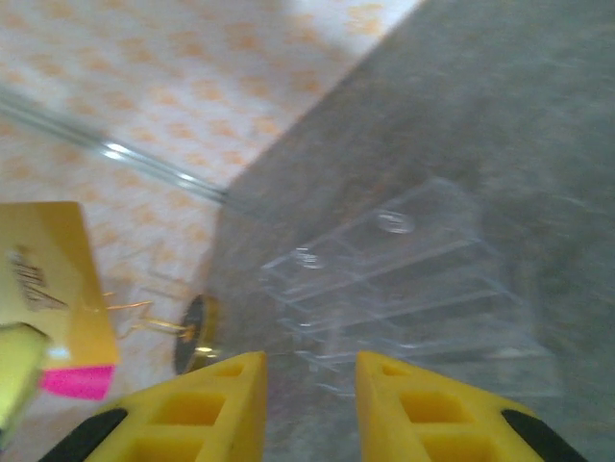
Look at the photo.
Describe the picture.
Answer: Two yellow gripper fingers point toward a clear, tiered plastic holder on a mottled grey surface, with a gold card, a small round-based metal stand and an orange-and-white patterned backdrop to the left.
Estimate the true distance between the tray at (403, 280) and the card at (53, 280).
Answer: around 210 millimeters
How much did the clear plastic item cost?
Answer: The photo can't tell me what it cost.
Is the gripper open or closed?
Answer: The gripper is open, with a gap between its two fingers.
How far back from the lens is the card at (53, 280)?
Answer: around 160 millimeters
